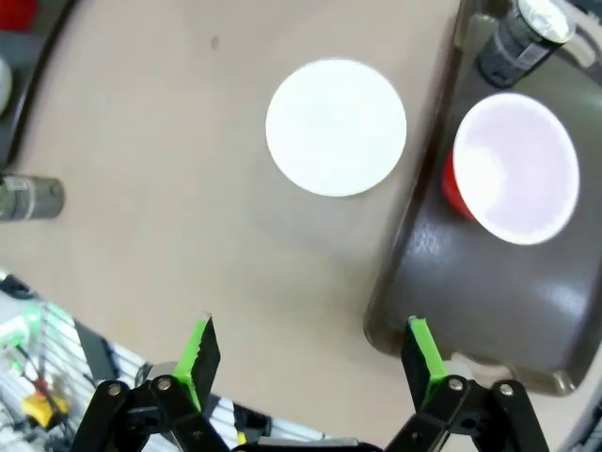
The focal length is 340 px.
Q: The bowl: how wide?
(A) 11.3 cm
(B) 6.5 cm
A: A
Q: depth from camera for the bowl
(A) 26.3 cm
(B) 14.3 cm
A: A
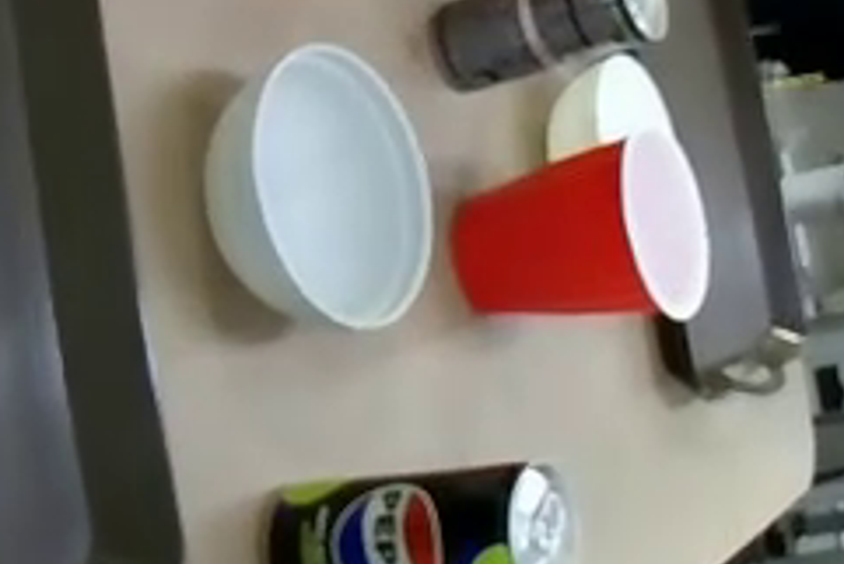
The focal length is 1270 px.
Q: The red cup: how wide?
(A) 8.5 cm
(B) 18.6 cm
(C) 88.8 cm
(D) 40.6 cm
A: A
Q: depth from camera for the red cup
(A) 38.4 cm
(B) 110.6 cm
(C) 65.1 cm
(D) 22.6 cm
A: C
